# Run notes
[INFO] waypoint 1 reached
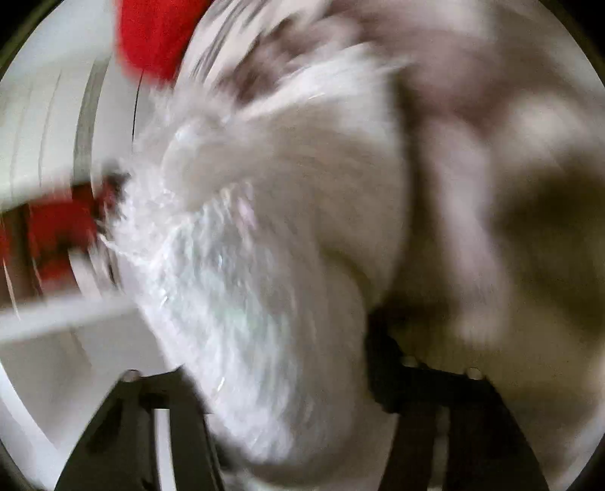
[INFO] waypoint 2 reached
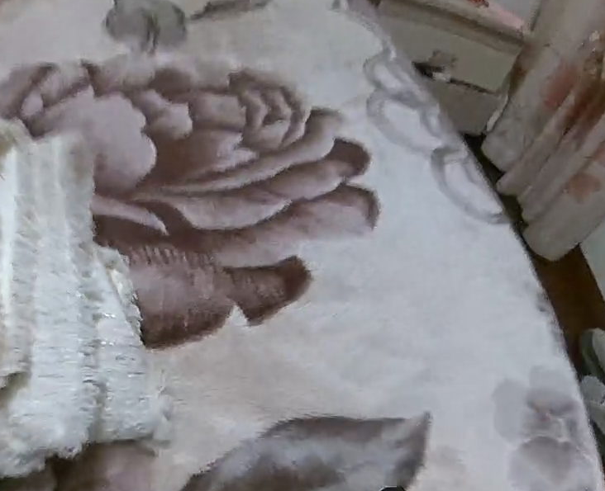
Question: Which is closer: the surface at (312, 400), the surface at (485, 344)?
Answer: the surface at (312, 400)

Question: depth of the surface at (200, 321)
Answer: approx. 44.2 cm

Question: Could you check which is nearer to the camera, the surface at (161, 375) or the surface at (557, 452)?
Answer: the surface at (161, 375)

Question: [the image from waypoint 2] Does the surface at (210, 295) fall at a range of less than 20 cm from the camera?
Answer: no

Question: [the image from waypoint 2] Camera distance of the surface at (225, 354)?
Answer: approx. 42.7 cm

